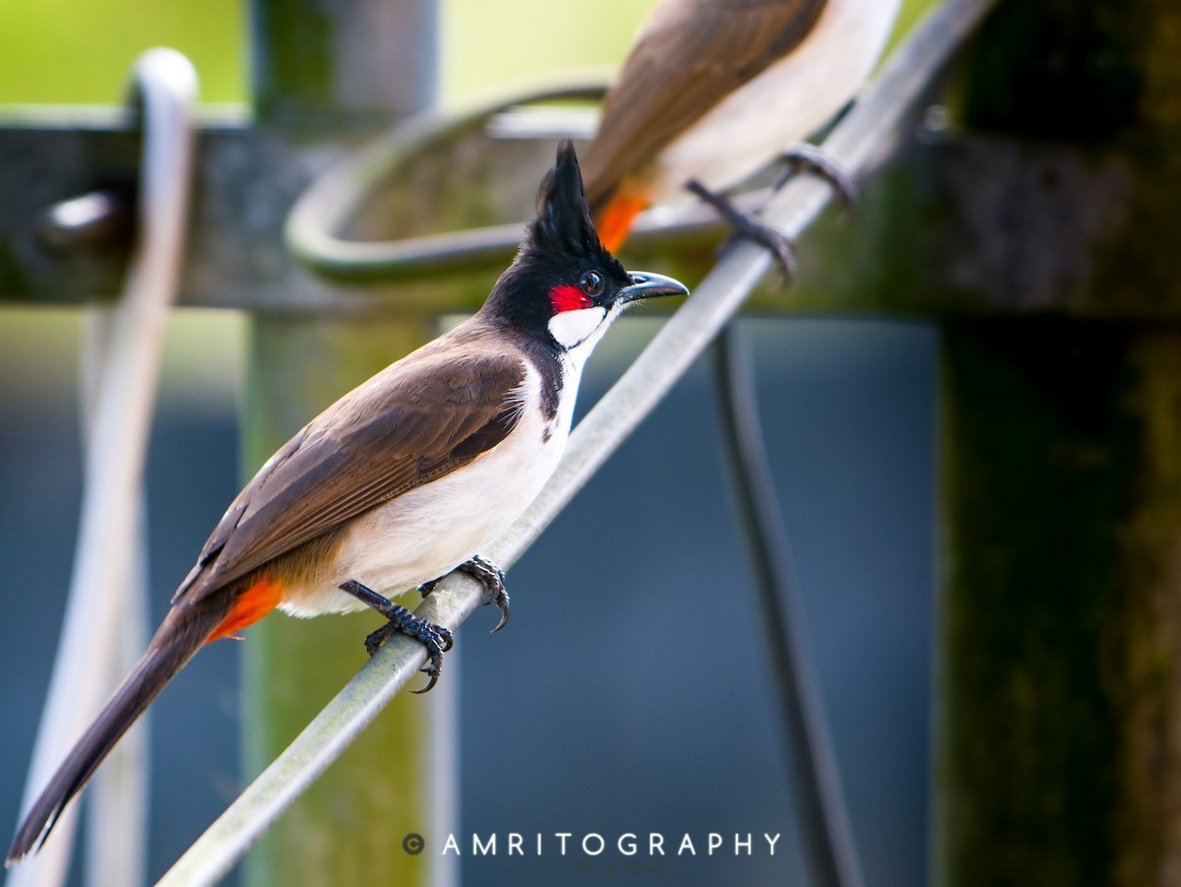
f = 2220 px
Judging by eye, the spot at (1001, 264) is 606 millimetres from the camera.
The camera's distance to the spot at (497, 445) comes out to 509 millimetres.
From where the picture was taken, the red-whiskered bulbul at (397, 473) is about 497 millimetres away.
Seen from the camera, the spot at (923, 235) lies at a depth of 608 millimetres.
